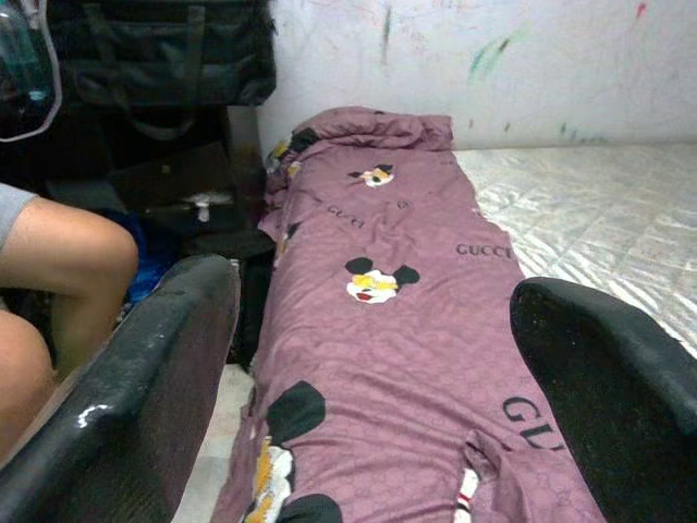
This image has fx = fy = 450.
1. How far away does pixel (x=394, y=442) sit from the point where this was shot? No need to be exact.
50 centimetres or so.
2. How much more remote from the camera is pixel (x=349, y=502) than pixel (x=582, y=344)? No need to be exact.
37 centimetres.
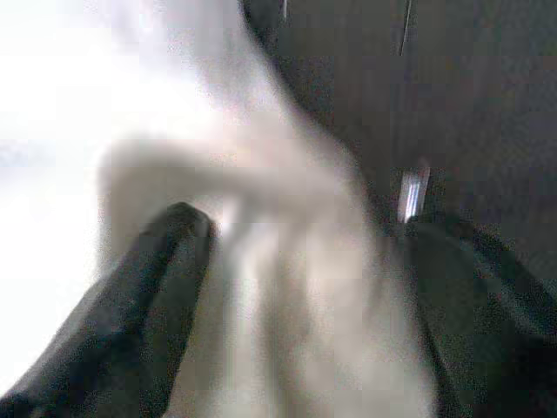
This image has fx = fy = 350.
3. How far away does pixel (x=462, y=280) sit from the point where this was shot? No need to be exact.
7 centimetres or so.
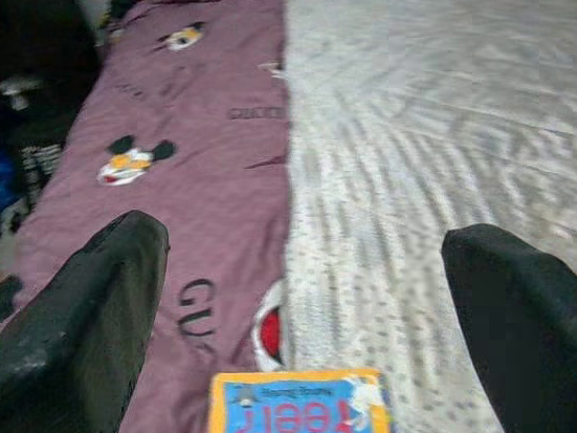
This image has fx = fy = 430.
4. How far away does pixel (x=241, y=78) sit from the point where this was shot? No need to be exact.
85 centimetres or so.
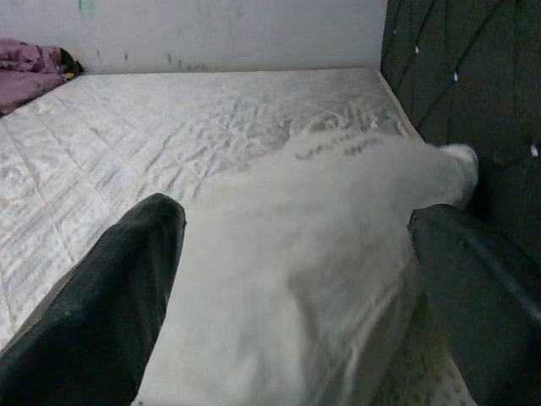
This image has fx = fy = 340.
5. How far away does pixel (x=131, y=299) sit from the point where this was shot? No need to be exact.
7 centimetres or so.
